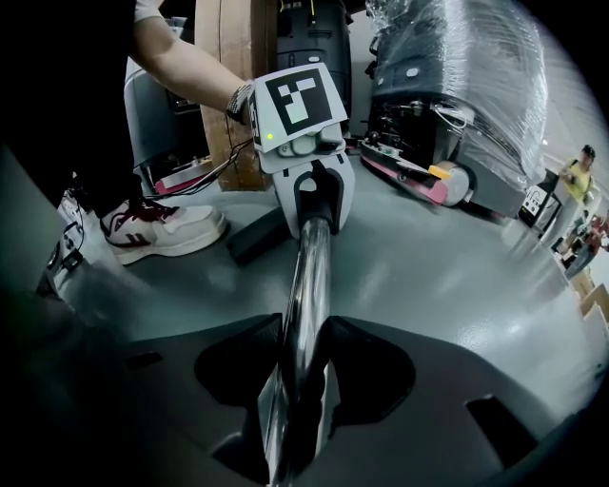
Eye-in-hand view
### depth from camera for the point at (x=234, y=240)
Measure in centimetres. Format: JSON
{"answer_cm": 19.4}

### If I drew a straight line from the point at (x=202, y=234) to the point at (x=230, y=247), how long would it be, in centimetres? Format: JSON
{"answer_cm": 6.4}

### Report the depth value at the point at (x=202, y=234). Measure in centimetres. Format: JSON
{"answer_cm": 20.5}

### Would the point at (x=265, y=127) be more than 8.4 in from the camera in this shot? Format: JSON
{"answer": false}

